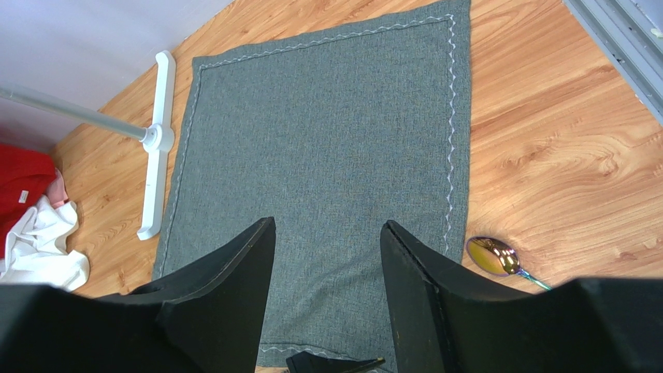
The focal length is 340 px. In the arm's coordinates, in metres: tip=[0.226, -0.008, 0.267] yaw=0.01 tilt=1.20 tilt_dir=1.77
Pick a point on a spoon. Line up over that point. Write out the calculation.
Spoon: pixel (493, 255)
Going straight down, the gripper lands at: (431, 255)
Offset right in the picture ≈ 0.062 m
Offset up in the picture ≈ -0.004 m
Picture right, in the arm's axes = (cos(yaw), sin(yaw)) = (cos(0.01), sin(0.01)) = (1.000, 0.010)
Picture up, in the arm's axes = (-sin(yaw), cos(yaw)) = (-0.010, 1.000)
Move = offset right × picture right + offset up × picture up = 0.062 × (1.000, 0.010) + (-0.004) × (-0.010, 1.000) = (0.062, -0.003) m
New position = tip + move = (0.226, -0.008) + (0.062, -0.003) = (0.288, -0.011) m
Distance to move = √(0.062² + (-0.003)²) = 0.062 m
Lined up before moving (within 0.02 m)? 0.062 ≥ 0.02, so no
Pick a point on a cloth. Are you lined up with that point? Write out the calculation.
Cloth: pixel (325, 136)
Going straight down, the gripper lands at: (431, 255)
Offset right in the picture ≈ -0.130 m
Offset up in the picture ≈ 0.168 m
Picture right, in the arm's axes = (cos(yaw), sin(yaw)) = (cos(0.01), sin(0.01)) = (1.000, 0.010)
Picture up, in the arm's axes = (-sin(yaw), cos(yaw)) = (-0.010, 1.000)
Move = offset right × picture right + offset up × picture up = -0.130 × (1.000, 0.010) + 0.168 × (-0.010, 1.000) = (-0.132, 0.167) m
New position = tip + move = (0.226, -0.008) + (-0.132, 0.167) = (0.094, 0.159) m
Distance to move = √((-0.132)² + 0.167²) = 0.213 m
Lined up (within 0.02 m)? 0.213 ≥ 0.02, so no
